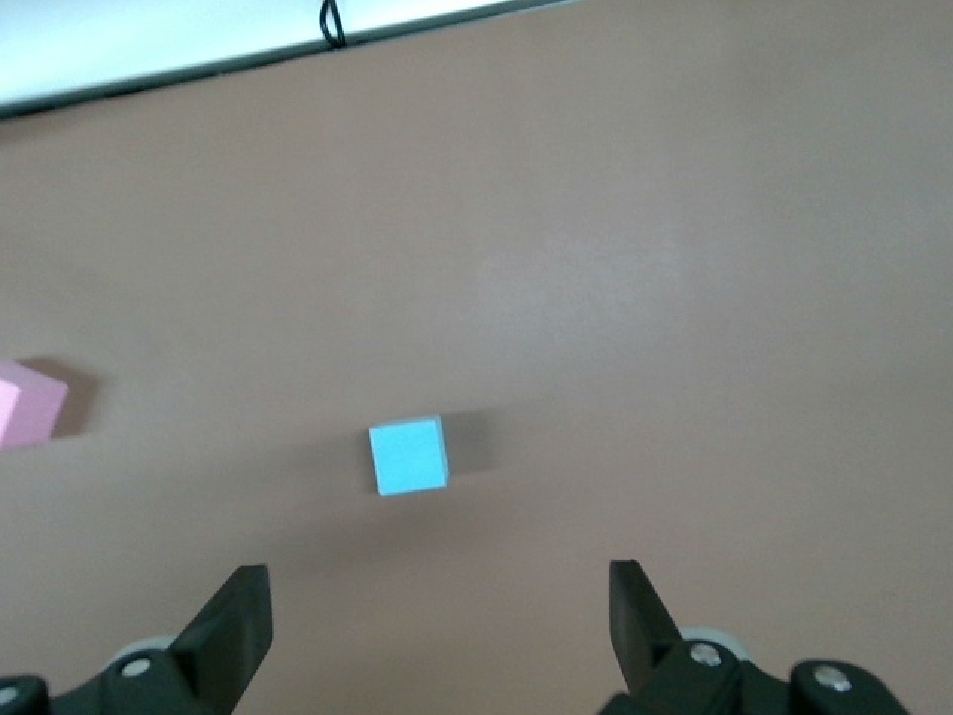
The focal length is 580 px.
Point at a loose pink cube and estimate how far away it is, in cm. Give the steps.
Pixel: (27, 404)
Edge pixels: (34, 371), (34, 443)
Span in the image = 443 − 371 = 72 px
Actual span ≈ 6.9 cm
Distance from the camera = focal length × actual span ÷ span in the image = 580 × 6.9 ÷ 72 = 55.6 cm
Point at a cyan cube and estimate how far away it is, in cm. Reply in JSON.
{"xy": [410, 455], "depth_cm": 50.6}
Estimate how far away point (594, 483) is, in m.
0.56
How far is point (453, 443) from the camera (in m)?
0.57
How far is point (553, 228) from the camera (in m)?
0.56
